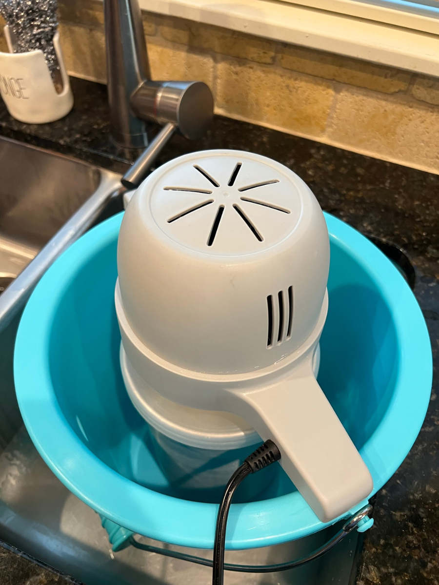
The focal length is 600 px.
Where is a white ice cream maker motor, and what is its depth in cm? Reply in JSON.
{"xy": [235, 310], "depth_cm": 31.5}
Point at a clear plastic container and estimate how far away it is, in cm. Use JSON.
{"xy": [196, 444], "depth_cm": 39.2}
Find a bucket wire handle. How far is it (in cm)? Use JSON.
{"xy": [269, 568], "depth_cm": 40.8}
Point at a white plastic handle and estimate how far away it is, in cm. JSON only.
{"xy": [309, 441], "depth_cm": 32.5}
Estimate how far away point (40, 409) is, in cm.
37.2
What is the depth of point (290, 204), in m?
0.334
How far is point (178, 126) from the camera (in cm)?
54.8
